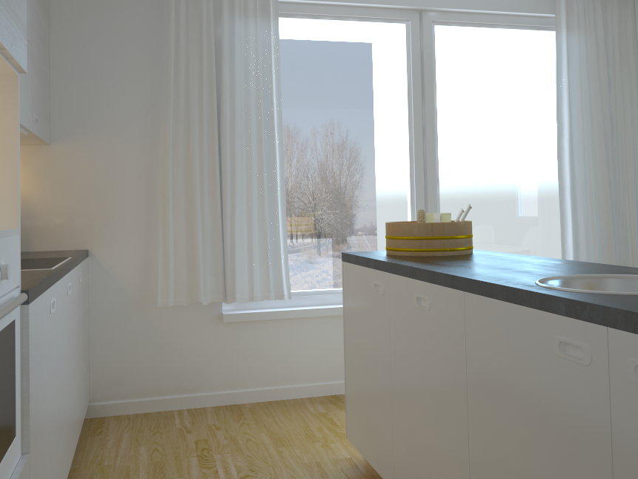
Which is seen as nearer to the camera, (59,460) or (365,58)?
(59,460)

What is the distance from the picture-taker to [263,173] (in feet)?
12.7

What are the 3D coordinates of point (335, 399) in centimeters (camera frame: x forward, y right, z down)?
(407, 10, 96)

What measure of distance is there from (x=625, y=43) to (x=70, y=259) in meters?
3.94

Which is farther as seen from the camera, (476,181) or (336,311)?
(476,181)

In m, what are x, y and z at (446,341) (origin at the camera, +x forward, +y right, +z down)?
(2.04, 0.39, 0.31)

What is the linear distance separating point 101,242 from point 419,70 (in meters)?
2.29

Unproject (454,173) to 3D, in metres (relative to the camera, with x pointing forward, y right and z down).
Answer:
(4.42, 0.91, -0.44)

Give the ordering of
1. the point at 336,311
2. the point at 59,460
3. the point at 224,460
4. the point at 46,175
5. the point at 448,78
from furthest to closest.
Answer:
the point at 448,78 > the point at 336,311 > the point at 46,175 > the point at 224,460 > the point at 59,460

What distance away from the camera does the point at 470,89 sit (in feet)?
14.5

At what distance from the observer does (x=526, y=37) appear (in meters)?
4.53

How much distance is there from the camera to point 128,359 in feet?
12.6

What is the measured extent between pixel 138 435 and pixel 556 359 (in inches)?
101

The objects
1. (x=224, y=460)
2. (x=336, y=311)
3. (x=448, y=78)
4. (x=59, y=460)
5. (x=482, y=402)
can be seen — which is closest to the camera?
(x=482, y=402)

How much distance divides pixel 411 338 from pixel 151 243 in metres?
2.04

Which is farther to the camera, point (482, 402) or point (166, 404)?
point (166, 404)

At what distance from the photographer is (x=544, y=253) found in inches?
182

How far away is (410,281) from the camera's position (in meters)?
2.28

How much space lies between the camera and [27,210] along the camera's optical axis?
3650mm

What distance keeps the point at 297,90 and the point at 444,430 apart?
8.56 ft

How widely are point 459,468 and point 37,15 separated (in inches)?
112

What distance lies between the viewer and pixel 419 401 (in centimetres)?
226

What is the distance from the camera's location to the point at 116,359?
3.82m
